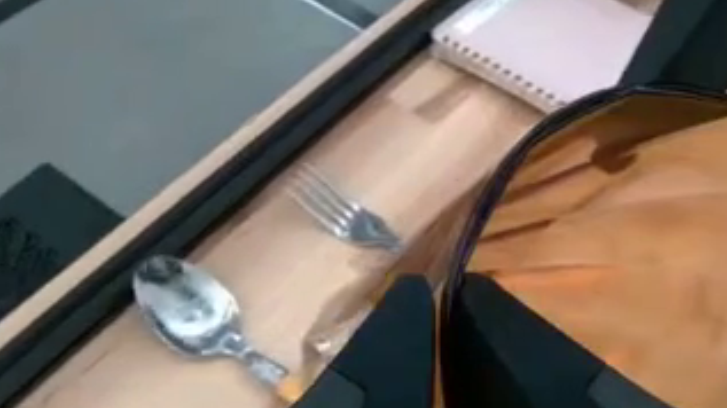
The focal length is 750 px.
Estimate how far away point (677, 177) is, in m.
0.142
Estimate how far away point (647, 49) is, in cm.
15.1
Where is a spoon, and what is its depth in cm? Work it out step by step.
Location: (191, 310)
Edge pixels: (136, 266), (279, 381)
Apparent span = sqrt((279 - 136)**2 + (381 - 266)**2) = 184 px
Real span ~ 9.8 cm
Depth = focal length * real span / apparent span = 750 * 9.8 / 184 = 39.9 cm
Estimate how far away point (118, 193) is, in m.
1.600
